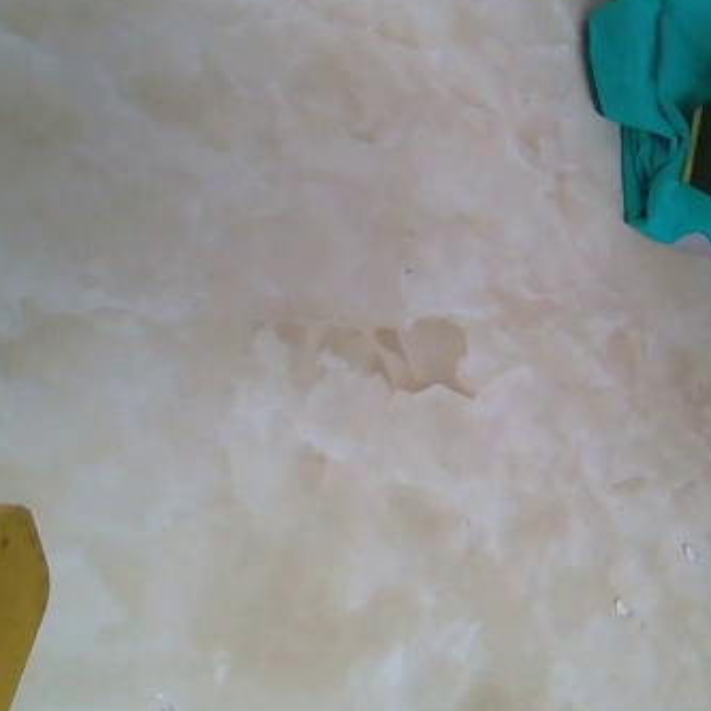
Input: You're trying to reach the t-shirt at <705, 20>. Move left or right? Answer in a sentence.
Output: The t-shirt at <705, 20> is positioned to the gripper's right.
